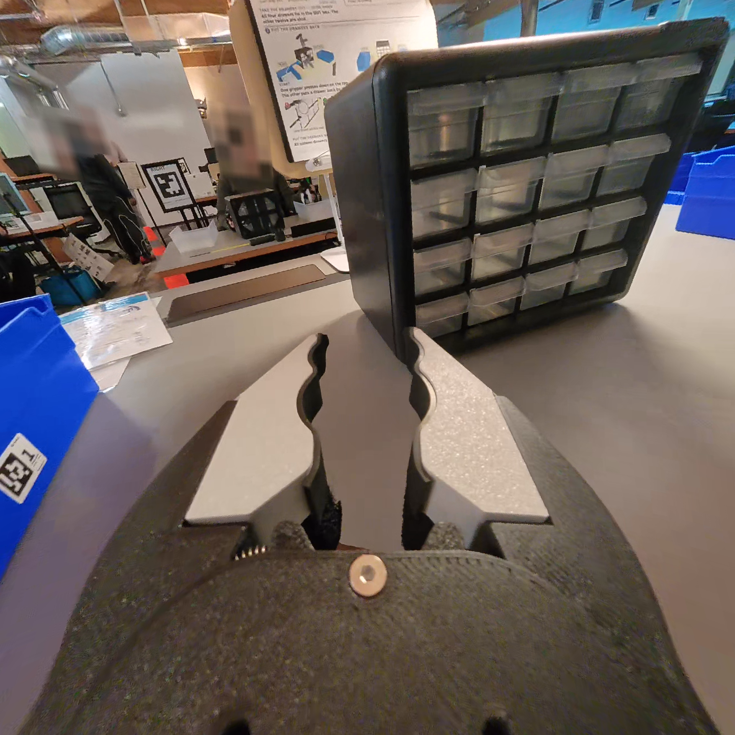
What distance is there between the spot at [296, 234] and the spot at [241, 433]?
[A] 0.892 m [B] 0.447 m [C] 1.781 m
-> [C] 1.781 m
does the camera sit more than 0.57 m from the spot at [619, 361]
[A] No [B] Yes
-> [A] No
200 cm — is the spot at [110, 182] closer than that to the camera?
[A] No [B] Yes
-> [A] No
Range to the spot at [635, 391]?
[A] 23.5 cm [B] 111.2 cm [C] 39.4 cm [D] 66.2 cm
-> [A] 23.5 cm
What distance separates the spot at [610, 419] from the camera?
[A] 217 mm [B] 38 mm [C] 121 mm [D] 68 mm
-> [A] 217 mm
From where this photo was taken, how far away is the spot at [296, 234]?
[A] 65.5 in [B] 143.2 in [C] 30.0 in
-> [A] 65.5 in
